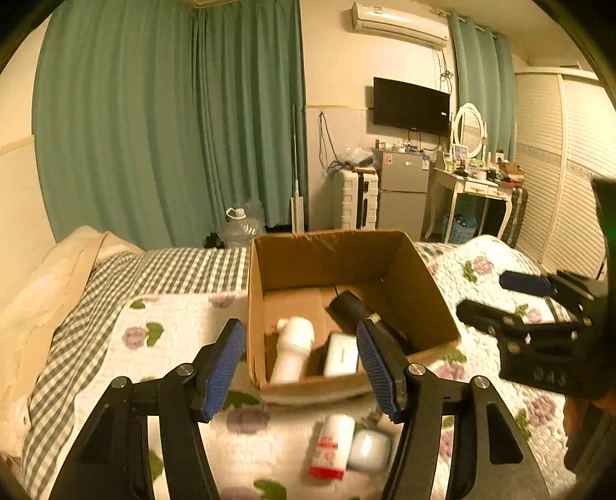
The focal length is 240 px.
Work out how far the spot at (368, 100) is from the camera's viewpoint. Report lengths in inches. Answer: 62.3in
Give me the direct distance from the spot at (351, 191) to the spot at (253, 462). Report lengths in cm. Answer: 163.1cm
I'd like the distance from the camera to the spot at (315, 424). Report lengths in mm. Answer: 230mm
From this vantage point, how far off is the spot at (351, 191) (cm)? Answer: 158.8cm
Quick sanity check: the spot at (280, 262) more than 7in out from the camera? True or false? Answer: True
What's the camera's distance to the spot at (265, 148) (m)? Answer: 1.882m
